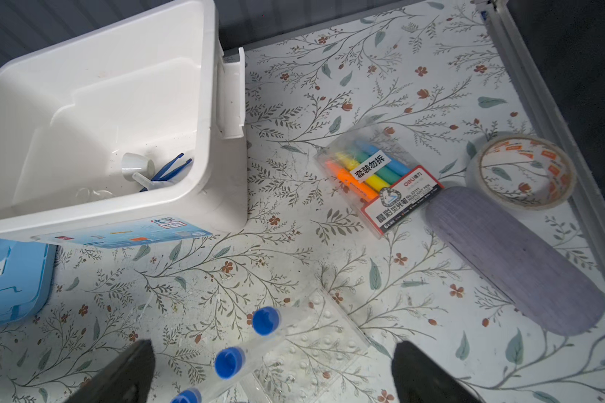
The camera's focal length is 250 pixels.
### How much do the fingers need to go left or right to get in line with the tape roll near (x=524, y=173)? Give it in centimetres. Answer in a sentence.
Measured sideways from the fingers, the position of the tape roll near (x=524, y=173) is 30.2 centimetres to the right.

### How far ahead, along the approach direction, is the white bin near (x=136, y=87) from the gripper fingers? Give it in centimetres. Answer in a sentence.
Along where the gripper points, the separation between its tips and the white bin near (x=136, y=87) is 33.9 centimetres.

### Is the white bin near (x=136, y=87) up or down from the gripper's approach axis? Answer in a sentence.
To aim directly at the white bin near (x=136, y=87), the end effector must shift, in its own frame, up.

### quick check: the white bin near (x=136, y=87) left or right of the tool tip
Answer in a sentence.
Relative to the end effector, the white bin near (x=136, y=87) falls on the left.

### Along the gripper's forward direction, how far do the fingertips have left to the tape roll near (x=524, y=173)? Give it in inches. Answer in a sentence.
To be level with the tape roll near (x=524, y=173), the gripper must still advance 8.5 inches.

